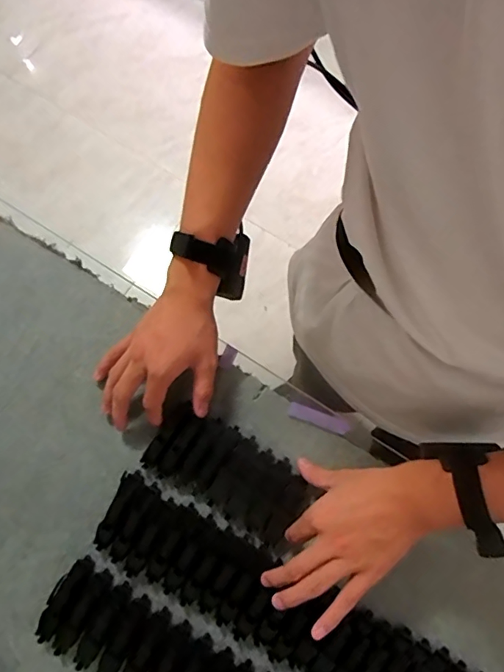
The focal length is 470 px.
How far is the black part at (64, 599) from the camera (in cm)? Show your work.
Edges: (89, 557), (38, 641)
Real size: about 9.8 cm
Size in the image = sqrt((89 - 38)^2 + (641 - 557)^2) = 98 px
Depth = focal length * real size / size in the image = 470 * 9.8 / 98 = 47.0 cm
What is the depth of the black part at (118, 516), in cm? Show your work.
Edges: (137, 473), (98, 549)
Real size: about 8.8 cm
Size in the image = sqrt((137 - 98)^2 + (549 - 473)^2) = 85 px
Depth = focal length * real size / size in the image = 470 * 8.8 / 85 = 48.7 cm
